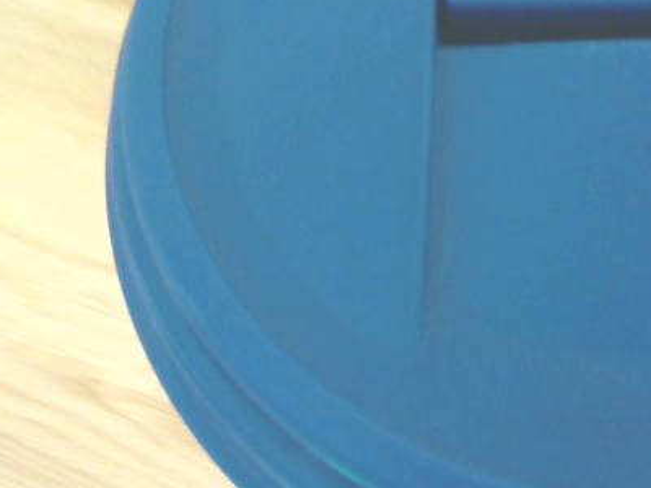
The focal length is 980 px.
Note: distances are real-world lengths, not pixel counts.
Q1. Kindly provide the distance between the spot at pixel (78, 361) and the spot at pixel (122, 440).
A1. 3.6 cm

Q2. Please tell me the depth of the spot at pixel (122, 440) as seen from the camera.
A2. 40.3 cm

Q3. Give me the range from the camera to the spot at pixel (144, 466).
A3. 40.1 cm

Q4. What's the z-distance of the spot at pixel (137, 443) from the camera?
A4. 40.2 cm

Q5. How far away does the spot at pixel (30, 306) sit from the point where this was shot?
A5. 40.9 cm

